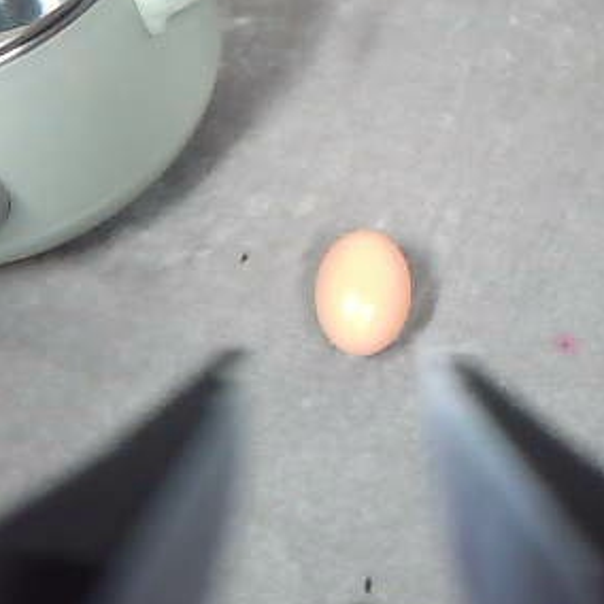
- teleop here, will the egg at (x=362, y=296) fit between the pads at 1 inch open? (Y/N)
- N.
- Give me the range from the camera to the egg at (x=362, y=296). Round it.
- Approximately 41 centimetres.
